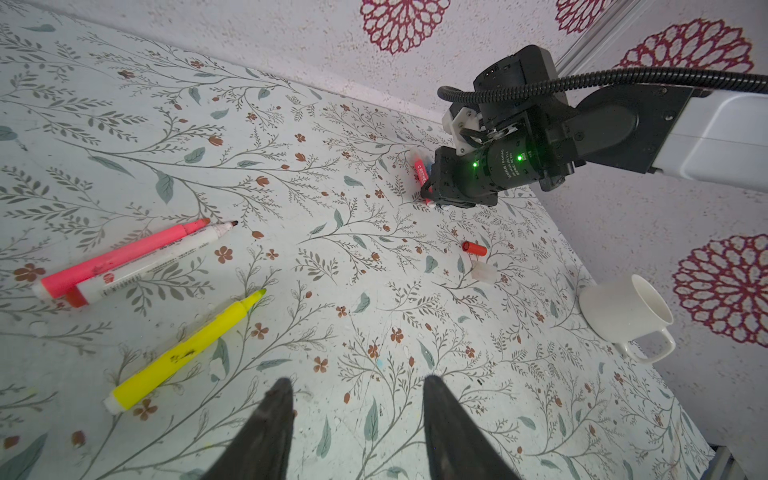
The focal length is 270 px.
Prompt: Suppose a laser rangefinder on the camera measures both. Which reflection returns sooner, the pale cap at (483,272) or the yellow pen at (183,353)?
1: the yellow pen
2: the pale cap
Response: 1

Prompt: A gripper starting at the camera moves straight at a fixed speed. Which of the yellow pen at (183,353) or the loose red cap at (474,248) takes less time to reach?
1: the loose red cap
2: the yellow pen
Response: 2

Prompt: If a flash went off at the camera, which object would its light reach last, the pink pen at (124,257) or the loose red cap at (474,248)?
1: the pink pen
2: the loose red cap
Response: 2

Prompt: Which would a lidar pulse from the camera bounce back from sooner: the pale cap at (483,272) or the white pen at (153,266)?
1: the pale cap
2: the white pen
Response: 2

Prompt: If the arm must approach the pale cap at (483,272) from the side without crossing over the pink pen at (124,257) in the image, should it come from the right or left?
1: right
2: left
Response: 1

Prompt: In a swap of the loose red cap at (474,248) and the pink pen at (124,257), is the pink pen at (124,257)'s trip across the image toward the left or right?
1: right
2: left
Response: 1

